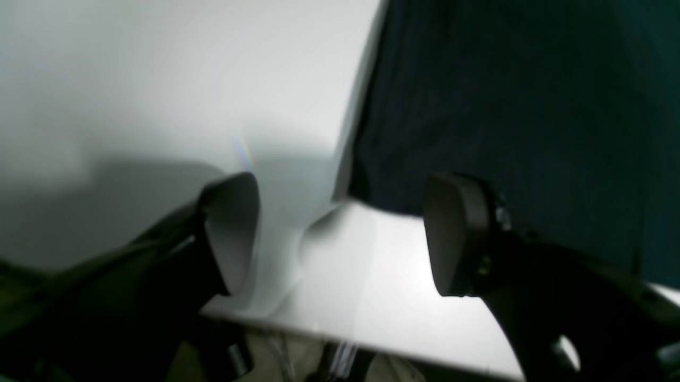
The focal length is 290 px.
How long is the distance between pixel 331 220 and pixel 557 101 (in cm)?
16.8

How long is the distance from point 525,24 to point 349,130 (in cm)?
14.4

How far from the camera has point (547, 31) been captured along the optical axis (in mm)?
191

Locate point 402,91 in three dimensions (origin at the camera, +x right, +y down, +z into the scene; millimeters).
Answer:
(31, -57, 160)

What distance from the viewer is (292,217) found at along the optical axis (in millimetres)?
138

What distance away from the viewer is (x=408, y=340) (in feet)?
0.480

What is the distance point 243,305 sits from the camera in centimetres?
13.0

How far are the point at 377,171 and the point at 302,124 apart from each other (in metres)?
0.045

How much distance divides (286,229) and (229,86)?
74mm

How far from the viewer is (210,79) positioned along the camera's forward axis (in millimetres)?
136

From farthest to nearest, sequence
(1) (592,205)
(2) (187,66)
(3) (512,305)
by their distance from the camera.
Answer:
(1) (592,205), (2) (187,66), (3) (512,305)

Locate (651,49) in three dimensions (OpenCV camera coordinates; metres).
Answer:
(0.233, -0.111, 0.215)

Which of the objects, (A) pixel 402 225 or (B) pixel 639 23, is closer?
(A) pixel 402 225

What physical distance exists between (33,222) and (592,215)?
29.2 cm

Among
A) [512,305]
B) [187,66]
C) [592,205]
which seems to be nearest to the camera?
[512,305]

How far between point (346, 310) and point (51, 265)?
12.4 centimetres

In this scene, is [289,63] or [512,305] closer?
[512,305]

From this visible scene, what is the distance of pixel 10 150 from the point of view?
0.375ft

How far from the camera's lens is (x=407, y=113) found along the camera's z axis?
15.9 cm

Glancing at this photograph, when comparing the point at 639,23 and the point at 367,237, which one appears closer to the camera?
the point at 367,237

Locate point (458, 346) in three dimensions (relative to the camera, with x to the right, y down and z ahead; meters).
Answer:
(0.060, 0.081, 0.152)

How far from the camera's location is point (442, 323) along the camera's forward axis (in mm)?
151

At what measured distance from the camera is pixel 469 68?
173 millimetres
